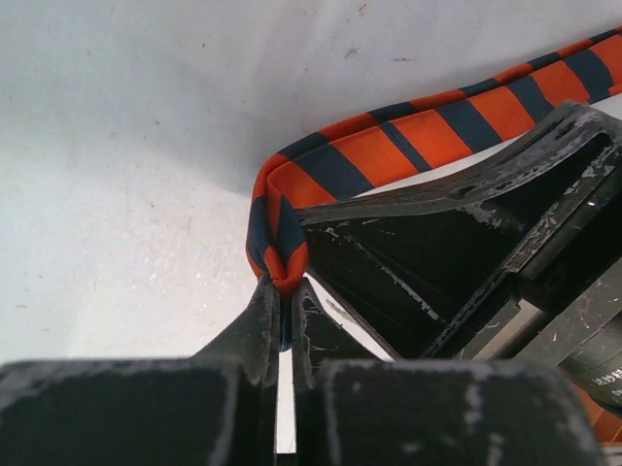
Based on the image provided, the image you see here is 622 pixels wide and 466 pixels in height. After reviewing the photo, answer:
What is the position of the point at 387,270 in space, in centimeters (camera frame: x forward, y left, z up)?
(15.3, -2.8, -1.4)

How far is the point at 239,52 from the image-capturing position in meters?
0.180

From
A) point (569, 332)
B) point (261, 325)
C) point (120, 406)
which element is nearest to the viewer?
point (120, 406)

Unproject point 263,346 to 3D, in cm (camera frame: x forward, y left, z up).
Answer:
(8.4, 1.0, -2.3)

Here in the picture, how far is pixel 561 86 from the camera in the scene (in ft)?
0.877

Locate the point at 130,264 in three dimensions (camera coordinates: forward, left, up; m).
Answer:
(0.190, 0.084, -0.015)

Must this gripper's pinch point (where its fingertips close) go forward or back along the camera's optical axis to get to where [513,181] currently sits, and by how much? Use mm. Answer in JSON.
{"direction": "back", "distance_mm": 27}

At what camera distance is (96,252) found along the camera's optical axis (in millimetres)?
181

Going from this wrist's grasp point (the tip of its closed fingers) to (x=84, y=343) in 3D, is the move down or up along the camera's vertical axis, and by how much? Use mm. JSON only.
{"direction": "down", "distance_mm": 34}

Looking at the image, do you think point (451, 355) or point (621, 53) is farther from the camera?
point (621, 53)

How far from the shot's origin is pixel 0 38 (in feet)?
0.456

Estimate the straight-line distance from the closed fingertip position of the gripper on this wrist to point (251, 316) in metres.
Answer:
0.048

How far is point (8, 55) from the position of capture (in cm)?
14.2

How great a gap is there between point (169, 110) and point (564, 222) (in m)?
0.150

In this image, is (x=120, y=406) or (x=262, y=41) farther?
(x=262, y=41)

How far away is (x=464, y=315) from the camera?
5.42 inches

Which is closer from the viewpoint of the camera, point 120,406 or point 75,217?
point 120,406

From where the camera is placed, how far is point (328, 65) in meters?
0.202

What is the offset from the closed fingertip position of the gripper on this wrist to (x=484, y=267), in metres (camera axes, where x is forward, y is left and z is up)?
(-0.011, -0.065, 0.007)

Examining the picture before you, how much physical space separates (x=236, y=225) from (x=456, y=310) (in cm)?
11.3

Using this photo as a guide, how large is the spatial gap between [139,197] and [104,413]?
6.49 inches

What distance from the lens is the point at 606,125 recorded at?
110 mm

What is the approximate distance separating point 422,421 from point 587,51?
32.7 centimetres

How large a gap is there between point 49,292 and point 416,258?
0.508 ft

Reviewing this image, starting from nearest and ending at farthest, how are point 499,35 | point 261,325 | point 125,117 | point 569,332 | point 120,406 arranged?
point 120,406, point 261,325, point 569,332, point 125,117, point 499,35

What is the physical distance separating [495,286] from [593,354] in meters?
0.034

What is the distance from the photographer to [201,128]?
184mm
